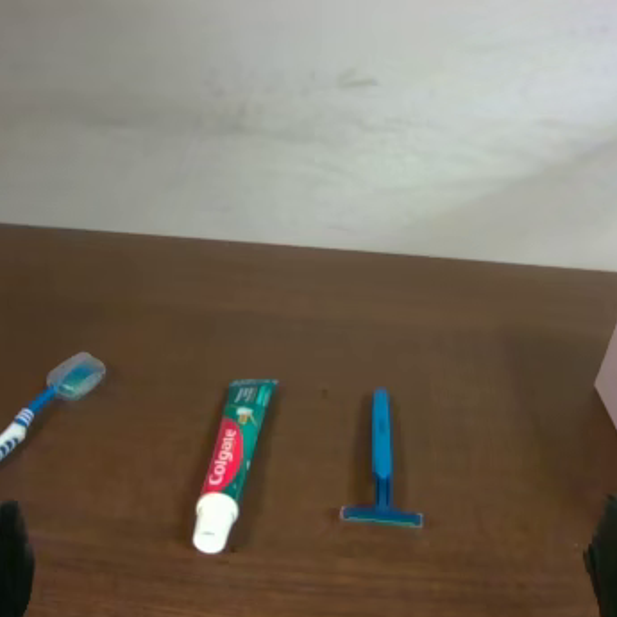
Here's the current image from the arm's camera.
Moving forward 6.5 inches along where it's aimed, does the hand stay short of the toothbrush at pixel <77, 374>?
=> yes
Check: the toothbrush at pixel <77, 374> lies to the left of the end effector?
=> yes
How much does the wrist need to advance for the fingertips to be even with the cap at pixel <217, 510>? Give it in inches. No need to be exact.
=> Around 6 inches forward.
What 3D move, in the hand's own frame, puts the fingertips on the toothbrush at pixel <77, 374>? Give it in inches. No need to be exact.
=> Move the gripper 6 inches left, 5 inches down and 10 inches forward.
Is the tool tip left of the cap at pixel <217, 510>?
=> no
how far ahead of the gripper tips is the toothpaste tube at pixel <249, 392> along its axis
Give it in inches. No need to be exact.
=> That'd be 10 inches.
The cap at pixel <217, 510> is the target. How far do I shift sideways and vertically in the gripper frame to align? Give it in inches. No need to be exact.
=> The sideways and vertical offset from the gripper's axis to the cap at pixel <217, 510> is 2 inches left and 5 inches down.
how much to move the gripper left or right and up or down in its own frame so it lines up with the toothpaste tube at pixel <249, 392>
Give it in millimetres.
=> It's 44 millimetres left and 136 millimetres down.
